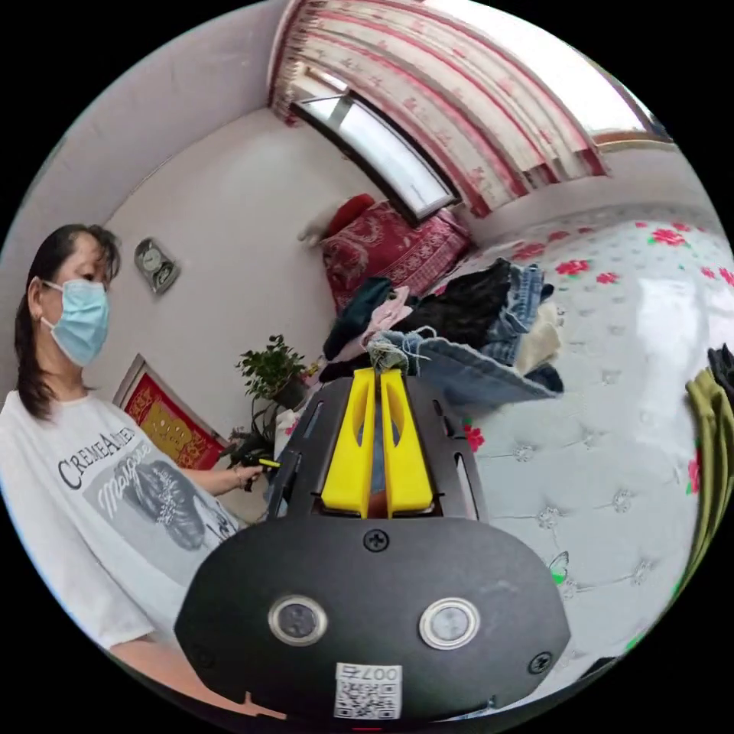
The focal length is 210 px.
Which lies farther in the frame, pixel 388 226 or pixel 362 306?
pixel 388 226

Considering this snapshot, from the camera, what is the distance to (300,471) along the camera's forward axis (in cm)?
6.7

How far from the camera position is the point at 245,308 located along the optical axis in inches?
50.84

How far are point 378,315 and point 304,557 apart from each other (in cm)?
55.6

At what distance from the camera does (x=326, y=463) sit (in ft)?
0.229

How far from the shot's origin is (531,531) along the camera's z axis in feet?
0.631

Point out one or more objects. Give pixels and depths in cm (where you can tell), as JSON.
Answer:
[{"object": "red pillow", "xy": [390, 245], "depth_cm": 111.1}, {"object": "bed", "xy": [612, 474]}, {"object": "olive garment", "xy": [715, 428]}]

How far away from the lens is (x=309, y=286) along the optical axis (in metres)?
1.412

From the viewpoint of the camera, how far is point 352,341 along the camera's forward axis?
60.4 cm

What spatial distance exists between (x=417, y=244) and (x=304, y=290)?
0.818 m

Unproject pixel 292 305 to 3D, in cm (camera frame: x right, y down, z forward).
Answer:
(-53.5, -48.2, 140.4)

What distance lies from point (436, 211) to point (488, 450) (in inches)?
58.43

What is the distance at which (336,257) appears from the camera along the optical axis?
3.895 feet

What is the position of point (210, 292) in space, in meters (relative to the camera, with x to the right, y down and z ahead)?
(-1.081, -0.559, 1.171)

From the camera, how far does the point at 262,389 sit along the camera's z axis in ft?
3.696

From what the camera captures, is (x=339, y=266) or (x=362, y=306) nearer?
(x=362, y=306)

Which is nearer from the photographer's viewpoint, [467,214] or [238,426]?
[467,214]

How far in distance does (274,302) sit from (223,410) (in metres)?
0.878
